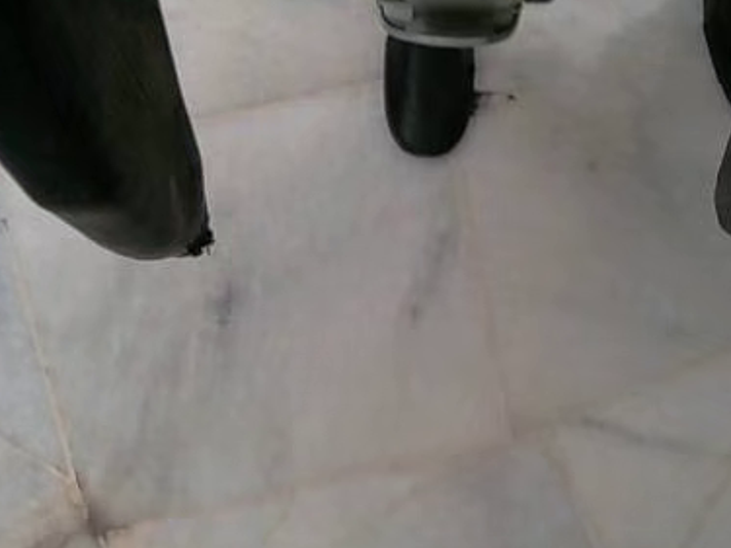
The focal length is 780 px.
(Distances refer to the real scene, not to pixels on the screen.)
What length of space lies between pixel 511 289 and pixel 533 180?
92mm

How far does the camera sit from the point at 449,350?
640 mm

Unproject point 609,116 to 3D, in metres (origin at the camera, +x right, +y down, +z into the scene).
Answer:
(0.203, -0.132, 0.640)

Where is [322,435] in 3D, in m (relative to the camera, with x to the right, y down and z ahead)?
(-0.035, 0.134, 0.640)

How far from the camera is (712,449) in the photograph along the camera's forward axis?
2.099ft

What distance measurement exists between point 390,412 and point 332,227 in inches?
6.29

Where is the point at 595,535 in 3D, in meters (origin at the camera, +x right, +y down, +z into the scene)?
(0.196, 0.222, 0.639)

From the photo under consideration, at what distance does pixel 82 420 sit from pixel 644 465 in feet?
1.539

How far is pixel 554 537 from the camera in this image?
0.639m

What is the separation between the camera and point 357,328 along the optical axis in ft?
2.097

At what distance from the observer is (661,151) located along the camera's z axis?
64.1 centimetres

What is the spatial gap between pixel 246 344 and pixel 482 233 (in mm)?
214

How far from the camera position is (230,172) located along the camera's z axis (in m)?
0.637

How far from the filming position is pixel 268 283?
63.9 centimetres

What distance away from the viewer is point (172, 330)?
0.640 m

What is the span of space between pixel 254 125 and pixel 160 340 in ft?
0.620

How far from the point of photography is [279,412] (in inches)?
25.18

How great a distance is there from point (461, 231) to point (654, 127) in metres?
0.185
